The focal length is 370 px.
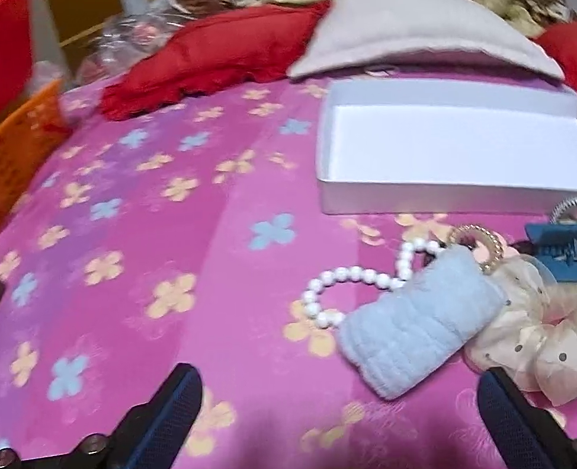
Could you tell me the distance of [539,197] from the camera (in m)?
0.24

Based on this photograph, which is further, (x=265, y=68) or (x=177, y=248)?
(x=265, y=68)

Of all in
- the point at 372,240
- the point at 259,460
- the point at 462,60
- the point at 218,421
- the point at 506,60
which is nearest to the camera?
the point at 259,460

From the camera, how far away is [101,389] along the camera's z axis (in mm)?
206

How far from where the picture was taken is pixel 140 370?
8.38 inches

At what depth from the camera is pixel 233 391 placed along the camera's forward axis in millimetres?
194

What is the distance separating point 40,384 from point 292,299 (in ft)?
0.68

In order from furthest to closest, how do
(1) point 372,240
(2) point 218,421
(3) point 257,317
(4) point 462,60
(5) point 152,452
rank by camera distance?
(4) point 462,60 → (1) point 372,240 → (3) point 257,317 → (2) point 218,421 → (5) point 152,452

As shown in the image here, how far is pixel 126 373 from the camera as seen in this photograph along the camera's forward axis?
21.2 centimetres

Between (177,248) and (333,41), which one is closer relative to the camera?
(177,248)

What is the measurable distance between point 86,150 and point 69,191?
0.10 m

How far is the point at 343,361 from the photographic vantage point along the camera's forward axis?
195 mm

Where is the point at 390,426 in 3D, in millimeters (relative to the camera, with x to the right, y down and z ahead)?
(51, 98, 163)

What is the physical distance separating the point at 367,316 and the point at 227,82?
480 millimetres

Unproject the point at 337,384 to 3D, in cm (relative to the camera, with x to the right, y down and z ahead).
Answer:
(2.6, 8.2, 18.6)

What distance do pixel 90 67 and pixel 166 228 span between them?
0.87 meters

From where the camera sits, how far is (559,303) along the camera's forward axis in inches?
6.59

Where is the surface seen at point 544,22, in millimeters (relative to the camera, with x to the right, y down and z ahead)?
(747, -698, 784)

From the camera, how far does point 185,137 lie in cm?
43.7

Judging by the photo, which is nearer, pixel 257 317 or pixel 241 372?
pixel 241 372

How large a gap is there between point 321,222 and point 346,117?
0.581 feet

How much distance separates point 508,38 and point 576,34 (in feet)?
0.70

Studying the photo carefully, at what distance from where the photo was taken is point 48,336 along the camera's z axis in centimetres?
24.7
